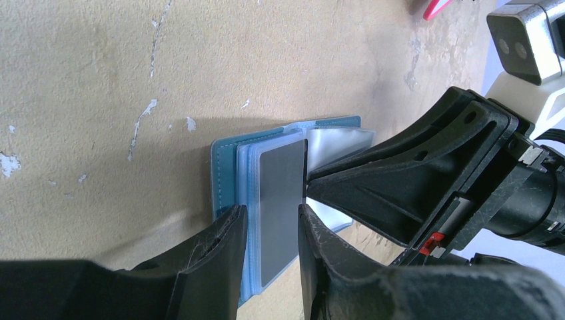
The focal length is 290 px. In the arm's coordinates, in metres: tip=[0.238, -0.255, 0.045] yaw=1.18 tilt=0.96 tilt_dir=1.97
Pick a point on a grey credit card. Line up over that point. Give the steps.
Grey credit card: at (280, 181)
Spot straight below the gripper: (249, 202)
Offset right in the image ≈ 0.026 m
Offset up in the image ≈ 0.007 m
Image right, in the arm's axes = (cos(yaw), sin(yaw)) = (cos(1.18), sin(1.18)) = (0.381, 0.925)
Image up, in the arm's axes = (-sin(yaw), cos(yaw)) = (-0.925, 0.381)
Move = offset right * image right + offset up * image up = 0.026 * (0.381, 0.925) + 0.007 * (-0.925, 0.381) = (0.003, 0.027) m
New position = tip + move = (0.238, -0.255) + (0.003, 0.027) = (0.241, -0.228) m
Distance to move = sqrt(0.003^2 + 0.027^2) = 0.027 m
Lined up already (within 0.02 m)? 0.027 >= 0.02, so no
